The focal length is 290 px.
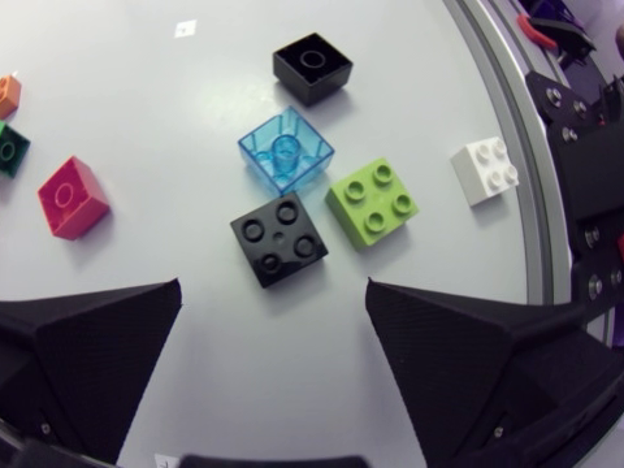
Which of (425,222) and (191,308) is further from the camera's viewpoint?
(425,222)

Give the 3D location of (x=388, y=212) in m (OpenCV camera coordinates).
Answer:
(0.034, -0.009, 0.130)

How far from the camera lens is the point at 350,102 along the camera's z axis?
6.27 inches

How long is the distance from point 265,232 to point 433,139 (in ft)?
0.380

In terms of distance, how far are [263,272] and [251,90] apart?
4.19 inches

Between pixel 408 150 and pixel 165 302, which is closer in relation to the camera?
pixel 165 302

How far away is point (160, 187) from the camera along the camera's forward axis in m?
0.138

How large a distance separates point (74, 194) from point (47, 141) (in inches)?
3.01

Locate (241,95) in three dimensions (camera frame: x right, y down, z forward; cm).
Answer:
(-3.9, -8.0, 15.2)

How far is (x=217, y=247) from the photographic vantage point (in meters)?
0.137

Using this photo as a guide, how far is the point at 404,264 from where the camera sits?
14.6cm

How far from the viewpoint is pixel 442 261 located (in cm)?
14.9

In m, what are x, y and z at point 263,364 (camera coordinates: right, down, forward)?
(-0.022, 0.063, 0.130)

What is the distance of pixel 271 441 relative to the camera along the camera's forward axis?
12.3 centimetres

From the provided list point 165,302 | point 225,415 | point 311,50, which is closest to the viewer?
point 165,302

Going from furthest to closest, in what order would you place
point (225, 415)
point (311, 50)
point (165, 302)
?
1. point (311, 50)
2. point (225, 415)
3. point (165, 302)

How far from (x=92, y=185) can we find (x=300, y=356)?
0.137m

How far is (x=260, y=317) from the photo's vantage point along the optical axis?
0.134m

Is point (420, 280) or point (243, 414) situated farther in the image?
point (420, 280)

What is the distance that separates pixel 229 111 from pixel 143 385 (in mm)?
141

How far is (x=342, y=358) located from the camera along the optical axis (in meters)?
0.135

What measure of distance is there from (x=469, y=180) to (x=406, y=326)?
10.7 centimetres

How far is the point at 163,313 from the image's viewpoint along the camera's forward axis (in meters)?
0.087
